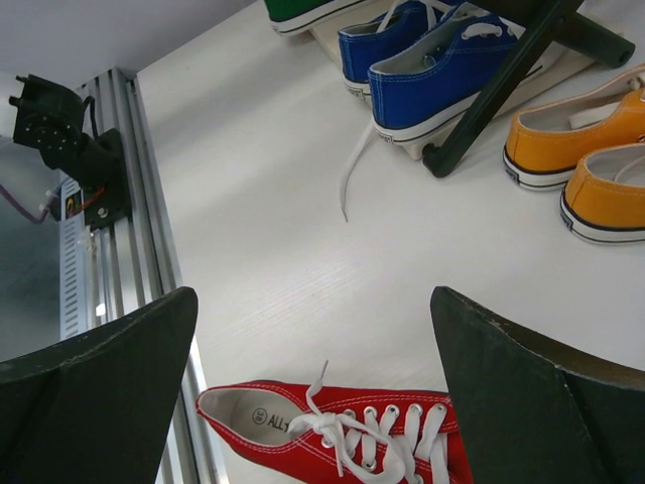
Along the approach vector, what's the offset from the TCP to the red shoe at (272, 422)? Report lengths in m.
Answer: Approximately 0.017 m.
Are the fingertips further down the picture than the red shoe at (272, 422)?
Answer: No.
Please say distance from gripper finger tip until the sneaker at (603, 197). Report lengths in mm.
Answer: approx 266 mm
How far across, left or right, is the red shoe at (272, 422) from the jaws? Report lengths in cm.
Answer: About 3.8 cm to the left.
